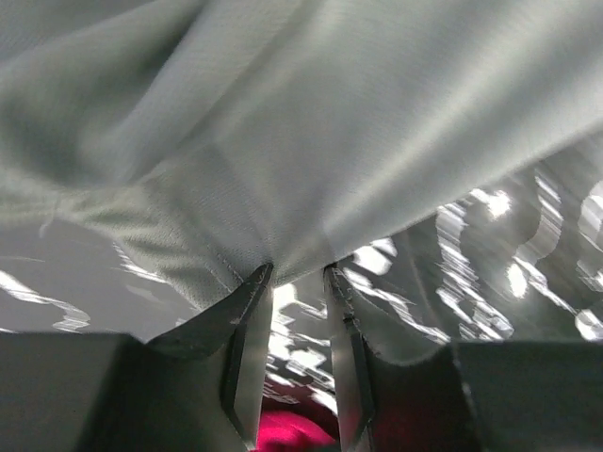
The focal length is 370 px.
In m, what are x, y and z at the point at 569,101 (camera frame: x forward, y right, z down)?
(0.107, 0.079, -0.038)

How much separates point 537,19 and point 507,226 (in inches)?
2.77

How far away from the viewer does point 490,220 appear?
0.14 metres

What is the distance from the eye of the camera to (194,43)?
0.312 ft

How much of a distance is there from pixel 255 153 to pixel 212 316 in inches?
2.15

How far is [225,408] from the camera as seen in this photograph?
63mm

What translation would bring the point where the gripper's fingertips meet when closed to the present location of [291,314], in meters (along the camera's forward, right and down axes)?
(0.021, -0.003, 0.020)

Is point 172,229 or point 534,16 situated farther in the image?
point 172,229

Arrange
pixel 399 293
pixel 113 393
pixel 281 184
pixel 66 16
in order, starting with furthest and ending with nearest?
pixel 399 293
pixel 281 184
pixel 66 16
pixel 113 393

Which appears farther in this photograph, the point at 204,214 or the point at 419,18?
the point at 204,214

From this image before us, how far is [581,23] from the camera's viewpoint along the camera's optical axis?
0.10m

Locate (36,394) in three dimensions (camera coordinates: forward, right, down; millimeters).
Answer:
(31, -23, 14)

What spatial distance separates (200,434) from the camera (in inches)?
2.33

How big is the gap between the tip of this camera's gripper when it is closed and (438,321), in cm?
7.5

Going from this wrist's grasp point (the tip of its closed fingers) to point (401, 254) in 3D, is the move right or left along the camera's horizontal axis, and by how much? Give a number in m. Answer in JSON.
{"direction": "right", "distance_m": 0.041}

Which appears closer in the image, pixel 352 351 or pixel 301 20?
pixel 352 351

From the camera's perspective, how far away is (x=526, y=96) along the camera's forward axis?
0.11 m

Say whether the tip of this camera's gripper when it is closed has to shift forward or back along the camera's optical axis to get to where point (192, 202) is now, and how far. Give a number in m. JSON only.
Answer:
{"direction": "back", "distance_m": 0.018}

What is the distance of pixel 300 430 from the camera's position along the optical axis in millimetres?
222

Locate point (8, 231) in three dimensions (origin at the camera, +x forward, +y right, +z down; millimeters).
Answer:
(138, -112, 1)

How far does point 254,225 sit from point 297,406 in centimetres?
14.4

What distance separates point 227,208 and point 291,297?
0.172ft

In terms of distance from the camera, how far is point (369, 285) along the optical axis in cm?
15.7

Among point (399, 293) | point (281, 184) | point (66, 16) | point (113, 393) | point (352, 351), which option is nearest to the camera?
point (113, 393)

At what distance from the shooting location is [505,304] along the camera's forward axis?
0.544 feet

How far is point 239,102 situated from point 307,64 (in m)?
0.02

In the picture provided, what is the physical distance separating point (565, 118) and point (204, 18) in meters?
0.11
